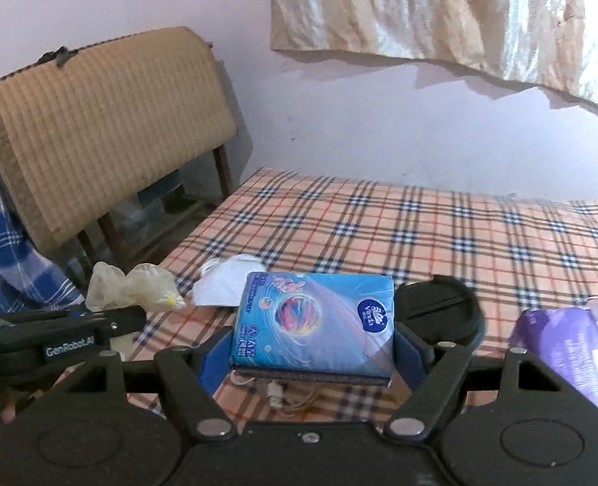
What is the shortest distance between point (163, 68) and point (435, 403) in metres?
1.017

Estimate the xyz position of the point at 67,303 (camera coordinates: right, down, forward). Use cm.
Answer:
(-56.2, 14.2, 65.0)

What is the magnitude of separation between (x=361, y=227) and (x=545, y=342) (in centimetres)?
35.6

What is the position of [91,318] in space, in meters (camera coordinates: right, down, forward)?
(-0.113, 0.040, 0.151)

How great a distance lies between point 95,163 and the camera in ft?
2.318

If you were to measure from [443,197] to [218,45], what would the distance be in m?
0.991

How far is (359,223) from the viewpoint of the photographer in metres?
0.552

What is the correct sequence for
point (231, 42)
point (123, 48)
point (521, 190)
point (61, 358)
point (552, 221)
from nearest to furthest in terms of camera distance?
point (61, 358)
point (552, 221)
point (123, 48)
point (521, 190)
point (231, 42)

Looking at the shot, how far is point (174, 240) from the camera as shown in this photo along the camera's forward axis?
1.373 metres

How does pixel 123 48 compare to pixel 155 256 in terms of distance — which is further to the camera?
pixel 155 256

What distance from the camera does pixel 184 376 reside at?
0.075 meters

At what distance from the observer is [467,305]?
22.8 cm

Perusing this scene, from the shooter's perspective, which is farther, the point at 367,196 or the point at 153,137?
the point at 153,137

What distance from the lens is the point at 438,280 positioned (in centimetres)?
25.8

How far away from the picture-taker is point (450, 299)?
0.237 meters

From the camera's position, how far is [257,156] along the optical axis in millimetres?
1283

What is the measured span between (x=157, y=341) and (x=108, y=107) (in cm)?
65.0
